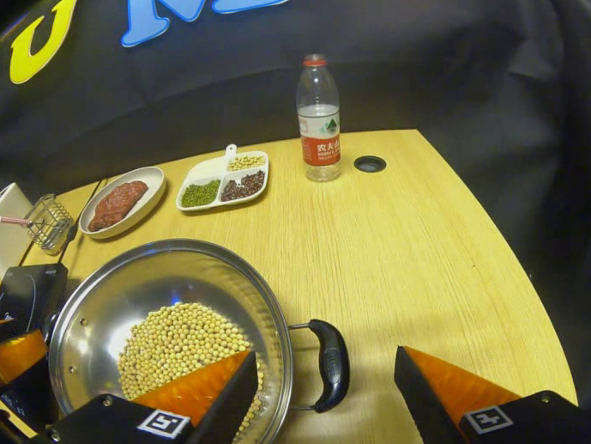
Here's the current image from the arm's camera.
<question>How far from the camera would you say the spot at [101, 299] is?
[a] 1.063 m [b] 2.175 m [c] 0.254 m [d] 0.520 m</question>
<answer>[c]</answer>
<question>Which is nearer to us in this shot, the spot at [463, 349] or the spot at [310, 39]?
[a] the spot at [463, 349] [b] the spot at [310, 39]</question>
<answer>[a]</answer>
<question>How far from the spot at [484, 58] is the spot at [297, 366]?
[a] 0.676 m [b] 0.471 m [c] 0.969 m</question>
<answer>[a]</answer>
